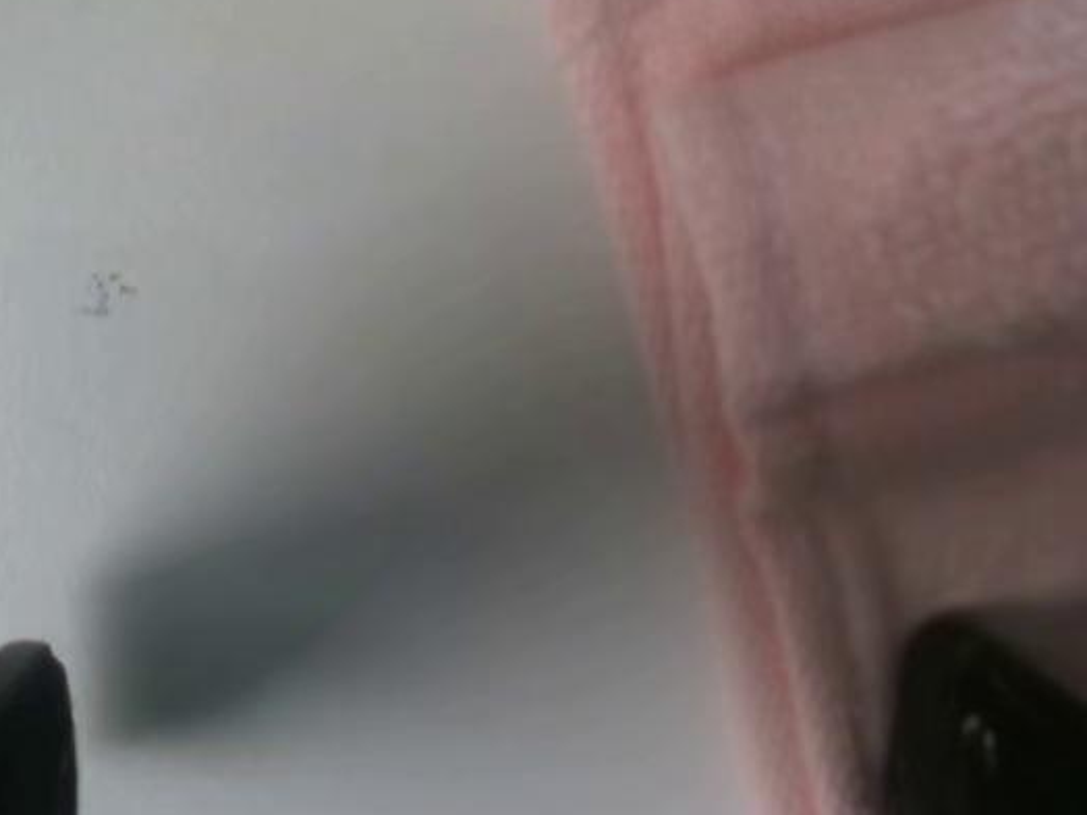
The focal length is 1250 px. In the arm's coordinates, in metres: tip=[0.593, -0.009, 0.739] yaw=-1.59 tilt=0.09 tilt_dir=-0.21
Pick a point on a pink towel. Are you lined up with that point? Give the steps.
Pink towel: at (839, 183)
Spot straight below the gripper: (469, 682)
Error right in the image ≈ 0.028 m
Error up in the image ≈ 0.051 m
Image right, in the arm's axes = (cos(yaw), sin(yaw)) = (cos(-1.59), sin(-1.59)) = (-0.019, -1.000)
Image up, in the arm's axes = (-sin(yaw), cos(yaw)) = (1.000, -0.019)
Move = error right × image right + error up × image up = 0.028 × (-0.019, -1.000) + 0.051 × (1.000, -0.019) = (0.050, -0.029) m
New position = tip + move = (0.593, -0.009) + (0.050, -0.029) = (0.643, -0.038) m
Length of the move = √(0.050² + (-0.029)²) = 0.058 m
Lined up (within 0.02 m)? 0.058 ≥ 0.02, so no
